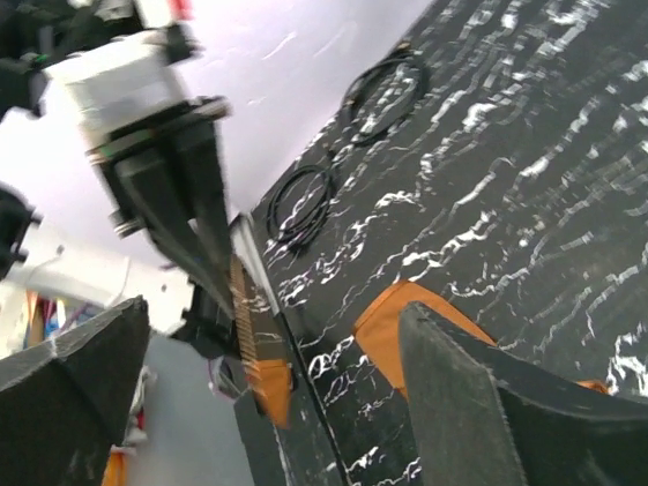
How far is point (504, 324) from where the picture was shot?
46.7 centimetres

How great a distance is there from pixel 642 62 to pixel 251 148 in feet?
1.79

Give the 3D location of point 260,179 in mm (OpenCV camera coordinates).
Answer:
(-112, -111, 873)

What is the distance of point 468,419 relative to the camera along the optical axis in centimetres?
8.9

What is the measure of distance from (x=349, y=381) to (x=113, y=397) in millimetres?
472

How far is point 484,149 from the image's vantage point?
57.8cm

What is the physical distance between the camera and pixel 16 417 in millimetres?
73

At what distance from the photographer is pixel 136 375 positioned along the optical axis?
0.13 meters

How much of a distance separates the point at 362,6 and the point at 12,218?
0.57 meters

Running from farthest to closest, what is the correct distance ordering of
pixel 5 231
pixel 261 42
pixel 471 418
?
pixel 261 42 > pixel 5 231 > pixel 471 418

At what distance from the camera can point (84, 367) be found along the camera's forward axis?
9.7 centimetres

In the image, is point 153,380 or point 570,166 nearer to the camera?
point 570,166

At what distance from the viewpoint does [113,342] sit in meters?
0.11

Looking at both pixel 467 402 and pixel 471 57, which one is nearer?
pixel 467 402

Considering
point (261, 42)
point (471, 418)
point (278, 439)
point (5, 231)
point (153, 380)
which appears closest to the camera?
point (471, 418)

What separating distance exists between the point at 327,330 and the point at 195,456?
10.94 inches

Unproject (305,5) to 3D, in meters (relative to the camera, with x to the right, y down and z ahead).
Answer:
(-0.028, -0.348, 0.734)

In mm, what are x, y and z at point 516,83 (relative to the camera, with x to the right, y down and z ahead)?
(221, -183, 588)

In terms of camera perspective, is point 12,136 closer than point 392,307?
No

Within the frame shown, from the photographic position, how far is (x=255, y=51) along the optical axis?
74.6 centimetres

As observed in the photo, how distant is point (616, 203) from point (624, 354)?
135mm

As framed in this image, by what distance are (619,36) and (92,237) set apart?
779mm

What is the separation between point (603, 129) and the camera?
0.49 metres
